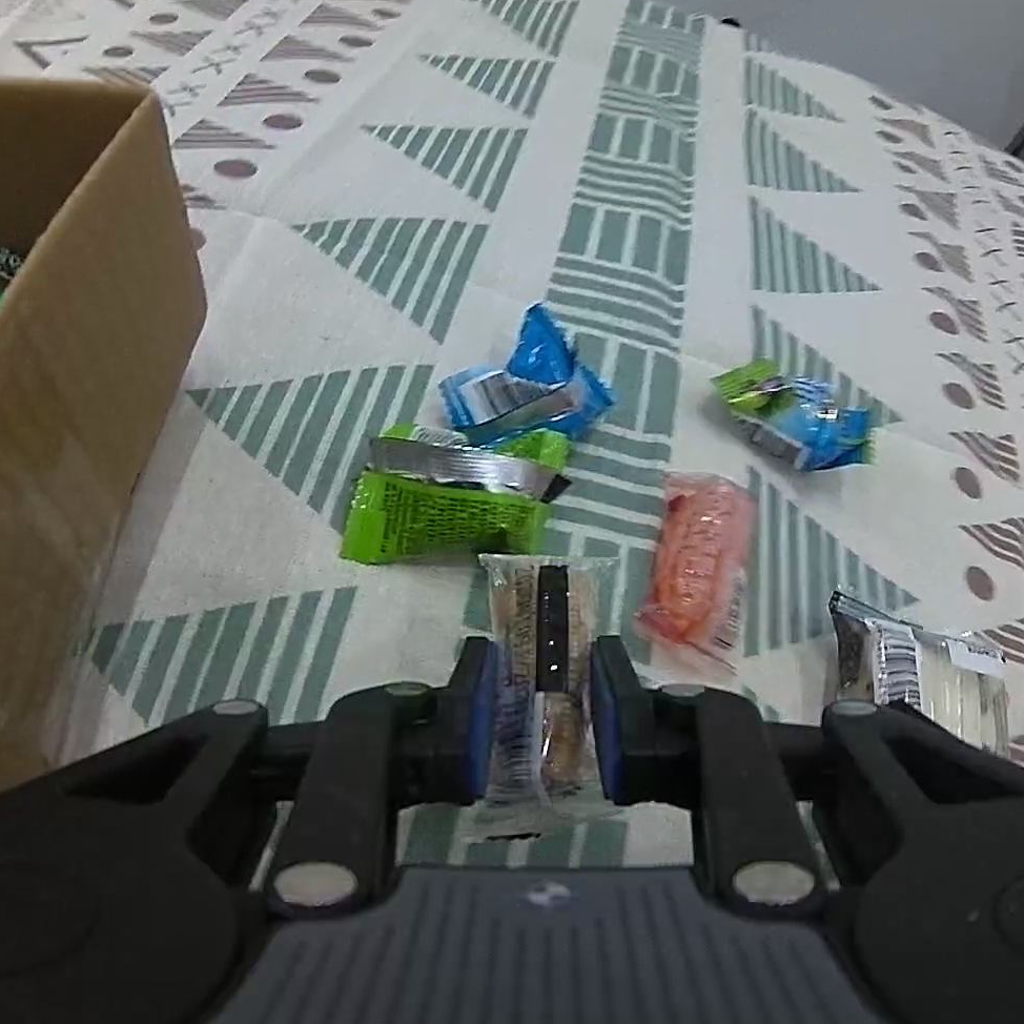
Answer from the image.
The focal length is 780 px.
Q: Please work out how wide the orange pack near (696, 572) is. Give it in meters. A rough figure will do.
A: 0.03 meters
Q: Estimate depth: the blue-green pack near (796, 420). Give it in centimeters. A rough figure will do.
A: 25 centimeters
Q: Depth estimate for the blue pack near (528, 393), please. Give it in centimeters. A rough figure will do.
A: 22 centimeters
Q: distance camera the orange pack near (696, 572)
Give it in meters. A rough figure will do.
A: 0.21 meters
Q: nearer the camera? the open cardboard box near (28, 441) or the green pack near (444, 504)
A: The open cardboard box
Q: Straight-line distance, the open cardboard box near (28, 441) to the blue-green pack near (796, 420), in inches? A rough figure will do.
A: 9 inches
